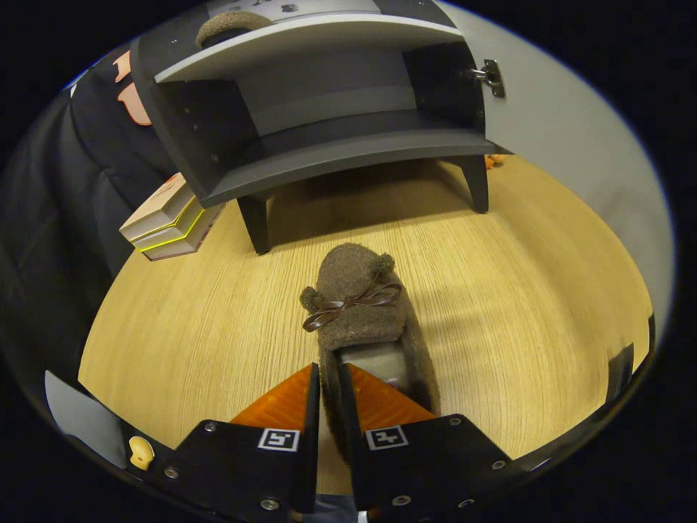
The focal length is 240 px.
depth reading for the spot at pixel column 296, row 211 ... 0.353 m.
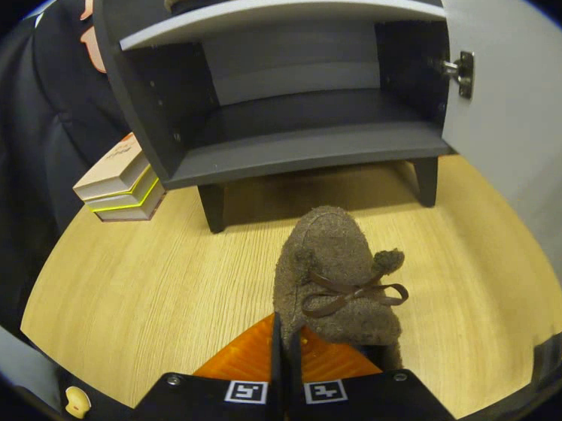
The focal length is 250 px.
depth reading for the wooden table at column 134, row 289 ... 0.281 m.
